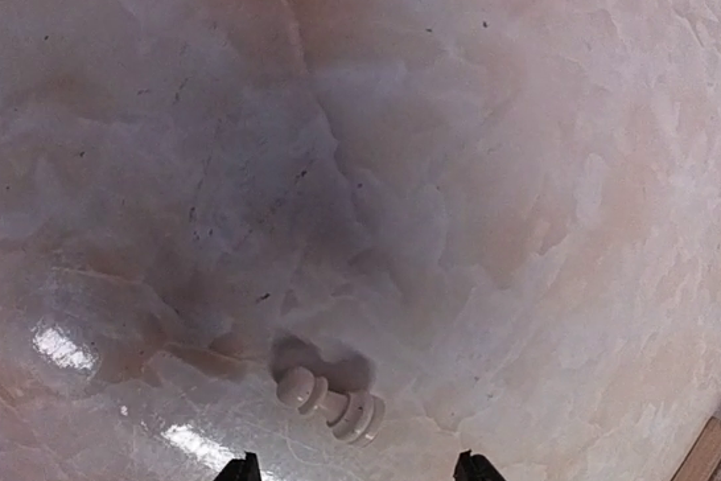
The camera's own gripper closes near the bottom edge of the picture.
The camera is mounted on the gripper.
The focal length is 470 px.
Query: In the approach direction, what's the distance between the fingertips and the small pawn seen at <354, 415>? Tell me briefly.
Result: 34 mm from the fingertips.
